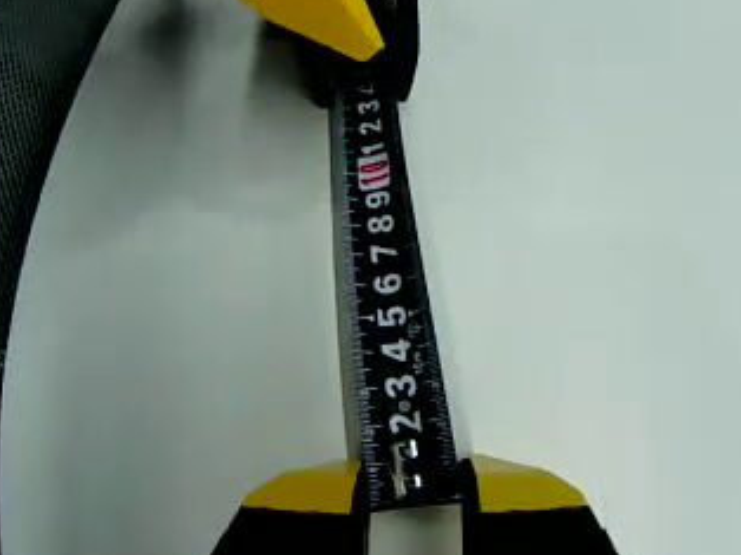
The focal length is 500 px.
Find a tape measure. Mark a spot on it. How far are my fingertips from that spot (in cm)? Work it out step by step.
Where the fingertips would meet: at (414, 455), depth ~ 12.5 cm
Tape measure: at (392, 376), depth ~ 12.5 cm
Ahead = object depth - fingertip depth = 12.5 - 12.5 = 0.0 cm
Right of the fingertips ~ -0.6 cm
Down from the fingertips ~ -2.3 cm
Total distance = sqrt(ahead**2 + right**2 + down**2) = sqrt(0.0**2 + (-0.6)**2 + (-2.3)**2) = 2.4 cm
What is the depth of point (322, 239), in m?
0.159
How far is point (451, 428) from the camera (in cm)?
12.8
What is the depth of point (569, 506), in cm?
7.7
